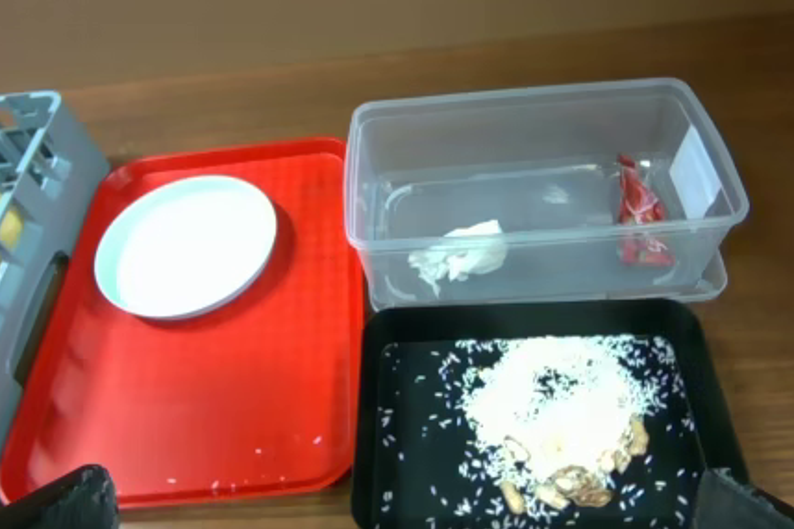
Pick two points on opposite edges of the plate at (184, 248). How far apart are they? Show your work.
Physical span ≈ 18.2 cm
Opposite edges: (101, 291), (271, 206)
Span in the image = sqrt((271 - 101)^2 + (291 - 206)^2) = 190 px
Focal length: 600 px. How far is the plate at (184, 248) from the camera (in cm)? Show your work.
Depth = focal length * physical span / span in the image = 600 * 18.2 / 190 = 57.5 cm
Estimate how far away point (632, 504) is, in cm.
41.6
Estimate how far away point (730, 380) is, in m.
0.47
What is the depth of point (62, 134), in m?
0.63
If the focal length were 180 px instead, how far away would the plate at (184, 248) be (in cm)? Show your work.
Depth = focal length * physical span / span in the image = 180 * 18.2 / 190 = 17.2 cm
